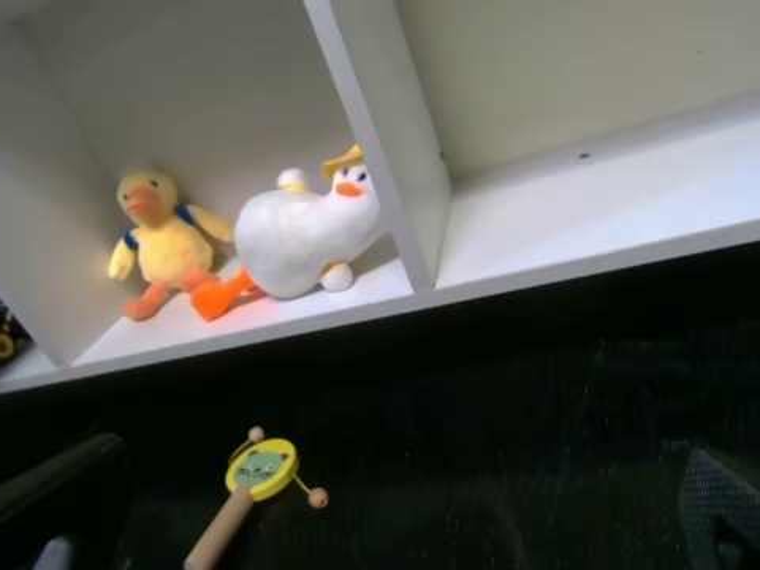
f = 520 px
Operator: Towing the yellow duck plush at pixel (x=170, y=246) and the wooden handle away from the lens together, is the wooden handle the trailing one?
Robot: yes
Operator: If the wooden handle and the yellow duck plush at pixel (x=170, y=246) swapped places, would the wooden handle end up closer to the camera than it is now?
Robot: no
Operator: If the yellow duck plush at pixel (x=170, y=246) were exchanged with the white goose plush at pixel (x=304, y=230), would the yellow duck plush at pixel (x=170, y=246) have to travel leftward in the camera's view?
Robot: no
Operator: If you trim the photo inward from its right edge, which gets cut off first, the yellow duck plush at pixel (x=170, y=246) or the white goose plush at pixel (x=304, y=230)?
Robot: the white goose plush
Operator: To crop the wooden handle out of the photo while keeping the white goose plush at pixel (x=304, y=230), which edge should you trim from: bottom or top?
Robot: bottom
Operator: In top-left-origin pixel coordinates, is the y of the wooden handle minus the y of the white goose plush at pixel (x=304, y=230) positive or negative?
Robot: positive
